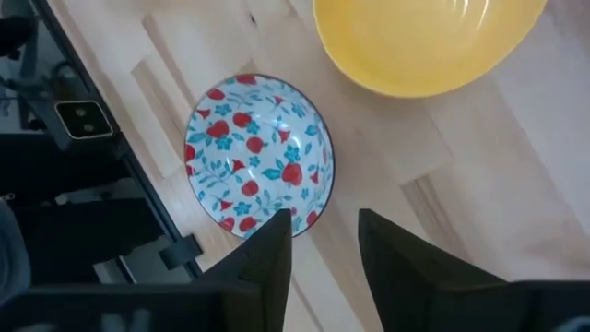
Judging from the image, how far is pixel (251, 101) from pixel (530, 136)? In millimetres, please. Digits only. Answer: 194
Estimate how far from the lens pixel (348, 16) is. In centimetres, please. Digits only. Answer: 20.3
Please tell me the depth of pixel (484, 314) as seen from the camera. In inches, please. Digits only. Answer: 1.8
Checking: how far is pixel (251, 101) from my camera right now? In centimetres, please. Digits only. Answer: 23.1
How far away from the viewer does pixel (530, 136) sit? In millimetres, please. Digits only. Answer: 194
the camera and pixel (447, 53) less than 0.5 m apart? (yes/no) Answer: Yes
